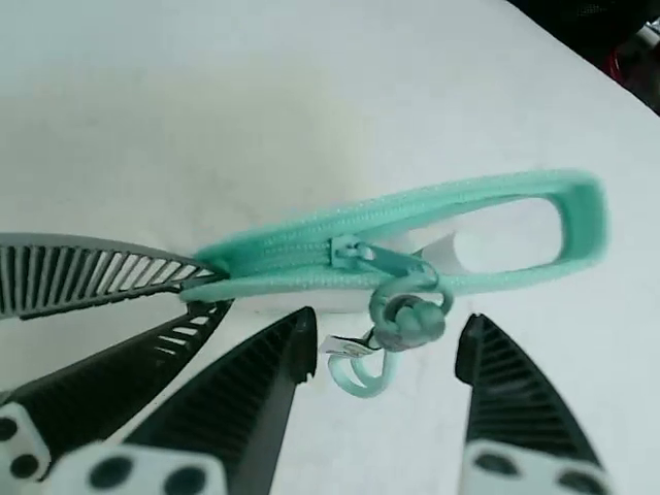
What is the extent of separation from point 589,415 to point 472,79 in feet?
0.923

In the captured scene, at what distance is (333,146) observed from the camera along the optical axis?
358mm

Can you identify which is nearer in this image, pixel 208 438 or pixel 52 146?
pixel 208 438

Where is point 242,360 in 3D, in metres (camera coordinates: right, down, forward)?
(-0.023, 0.027, 0.111)

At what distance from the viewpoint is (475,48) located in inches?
15.51

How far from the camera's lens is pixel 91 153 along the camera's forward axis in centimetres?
32.6

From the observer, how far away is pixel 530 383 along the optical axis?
10.0 cm

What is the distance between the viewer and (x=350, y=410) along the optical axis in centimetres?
32.8

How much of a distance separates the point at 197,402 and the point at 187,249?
24.5 centimetres

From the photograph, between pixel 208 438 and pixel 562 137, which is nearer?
pixel 208 438

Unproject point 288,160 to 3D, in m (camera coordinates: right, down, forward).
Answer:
(-0.040, -0.066, 0.350)

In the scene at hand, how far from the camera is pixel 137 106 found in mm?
336

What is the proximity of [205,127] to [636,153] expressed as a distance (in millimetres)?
360

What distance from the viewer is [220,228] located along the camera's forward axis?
33.2 cm

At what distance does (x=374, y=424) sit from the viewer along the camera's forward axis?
331 mm

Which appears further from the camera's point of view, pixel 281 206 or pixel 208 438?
pixel 281 206

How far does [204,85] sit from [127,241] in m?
0.128
